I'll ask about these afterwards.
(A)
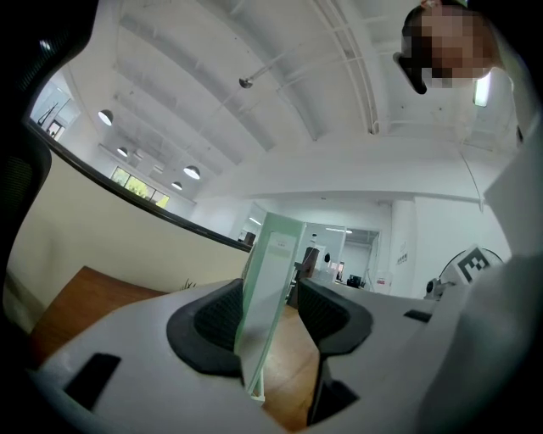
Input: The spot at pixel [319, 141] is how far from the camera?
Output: roughly 7.7 ft
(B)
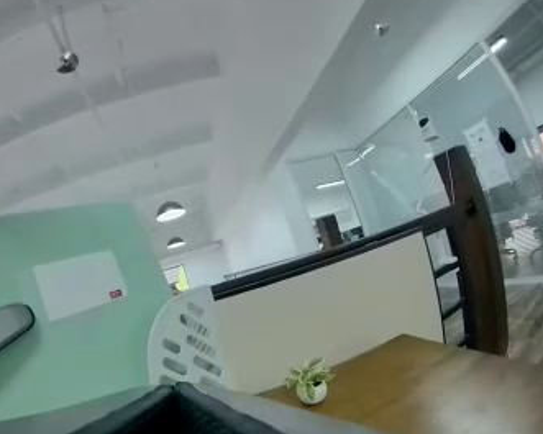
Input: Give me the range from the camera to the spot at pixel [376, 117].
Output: roughly 12.5 ft
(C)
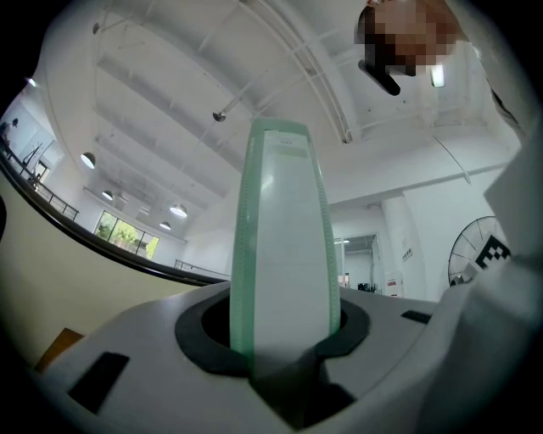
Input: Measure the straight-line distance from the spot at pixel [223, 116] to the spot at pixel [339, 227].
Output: roughly 11.9 ft
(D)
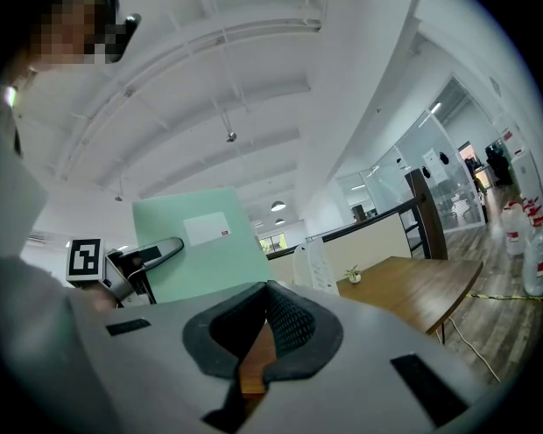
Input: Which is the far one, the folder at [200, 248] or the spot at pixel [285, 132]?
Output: the spot at pixel [285, 132]
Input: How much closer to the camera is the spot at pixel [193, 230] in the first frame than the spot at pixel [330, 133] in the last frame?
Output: 5.0 ft
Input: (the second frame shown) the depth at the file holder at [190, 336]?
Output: roughly 0.7 ft
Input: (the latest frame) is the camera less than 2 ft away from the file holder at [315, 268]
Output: yes
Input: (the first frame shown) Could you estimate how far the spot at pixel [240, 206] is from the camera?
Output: roughly 11.2 ft
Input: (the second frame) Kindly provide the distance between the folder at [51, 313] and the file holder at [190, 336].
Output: roughly 0.5 ft
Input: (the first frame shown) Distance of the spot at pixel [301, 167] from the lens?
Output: roughly 7.7 ft
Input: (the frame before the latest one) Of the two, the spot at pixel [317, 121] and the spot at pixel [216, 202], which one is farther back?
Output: the spot at pixel [216, 202]
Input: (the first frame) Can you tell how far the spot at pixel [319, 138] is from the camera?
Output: roughly 7.8 ft
